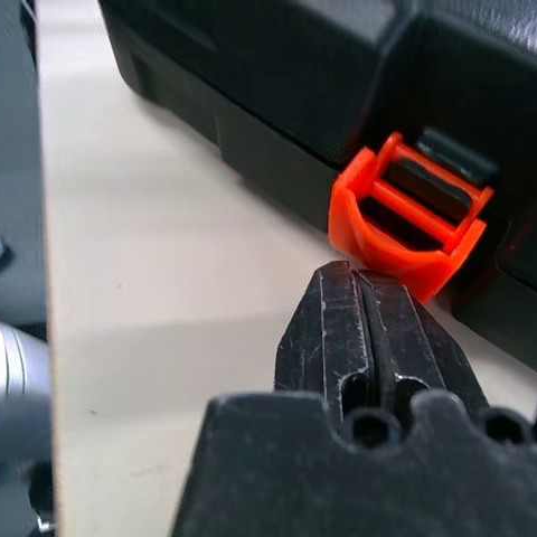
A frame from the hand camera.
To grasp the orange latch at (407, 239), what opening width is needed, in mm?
Approximately 28 mm
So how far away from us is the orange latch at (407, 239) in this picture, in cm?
Approximately 9 cm
